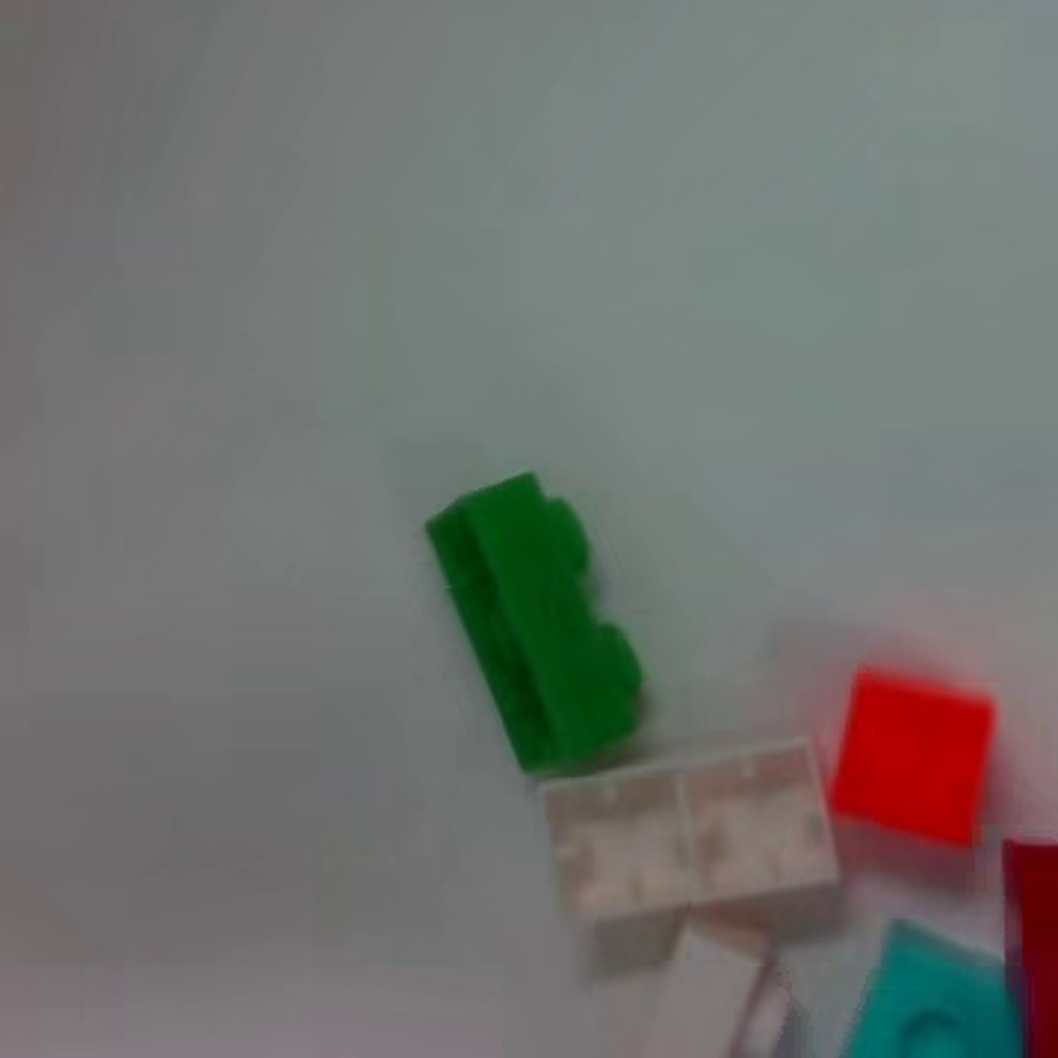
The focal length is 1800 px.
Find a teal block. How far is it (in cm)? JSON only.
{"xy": [935, 1009], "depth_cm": 19.3}
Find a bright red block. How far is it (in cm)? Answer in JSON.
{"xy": [914, 758], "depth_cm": 19.6}
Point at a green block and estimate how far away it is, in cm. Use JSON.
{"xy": [536, 622], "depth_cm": 19.7}
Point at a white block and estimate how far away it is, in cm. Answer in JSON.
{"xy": [687, 831], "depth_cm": 19.9}
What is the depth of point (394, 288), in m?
0.21
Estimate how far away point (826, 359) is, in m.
0.21
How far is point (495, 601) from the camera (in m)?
0.21
